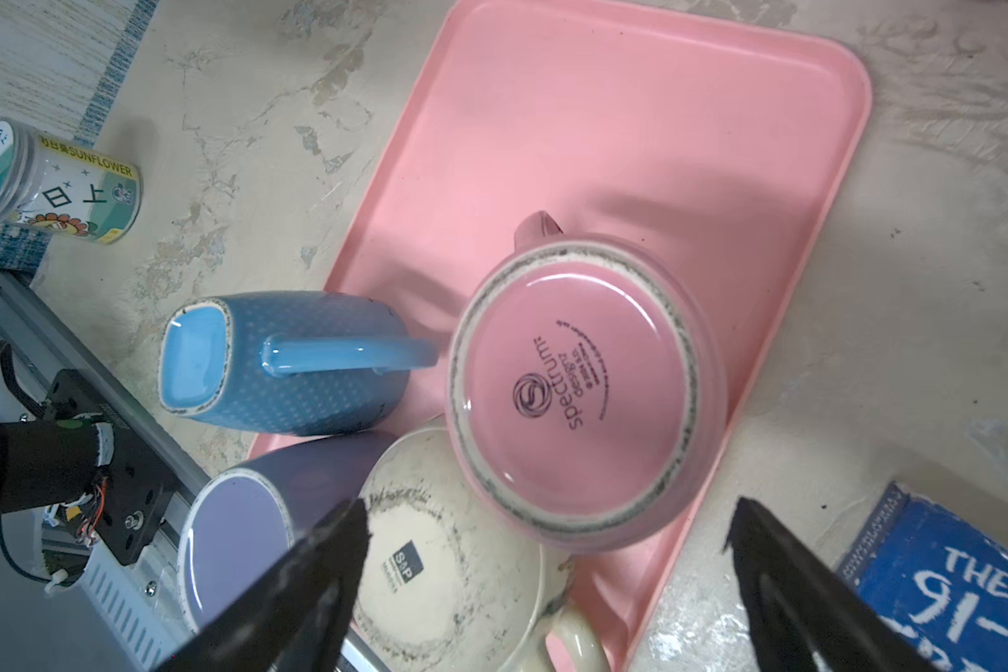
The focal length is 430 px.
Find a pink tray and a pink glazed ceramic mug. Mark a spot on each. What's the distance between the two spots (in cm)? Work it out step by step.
Pink tray: at (676, 130), depth ≈ 24.3 cm
Pink glazed ceramic mug: at (587, 398), depth ≈ 12.0 cm
Gap in the image plane ≈ 12.9 cm
Depth gap = 24.3 - 12.0 = 12.3 cm
Distance = √(gap in the image plane² + depth gap²) = √(12.9² + 12.3²) = 17.8 cm
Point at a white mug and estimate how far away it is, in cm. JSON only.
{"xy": [461, 604], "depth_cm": 14.8}
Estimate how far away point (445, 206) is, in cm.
29.0
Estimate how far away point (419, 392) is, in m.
0.27
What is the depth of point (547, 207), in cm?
26.3
